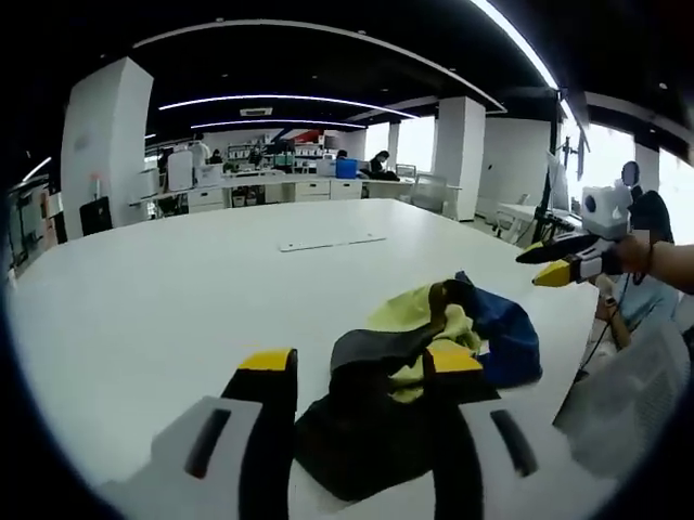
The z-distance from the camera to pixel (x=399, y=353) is 20.9 centimetres.
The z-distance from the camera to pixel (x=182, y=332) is 23.8 centimetres.
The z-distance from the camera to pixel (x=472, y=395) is 6.4 centimetres.
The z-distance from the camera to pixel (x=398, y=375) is 19.4 centimetres.
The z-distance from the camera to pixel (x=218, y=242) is 54.8 centimetres.
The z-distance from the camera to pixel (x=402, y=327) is 27.7 centimetres.
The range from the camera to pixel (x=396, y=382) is 18.9 centimetres.
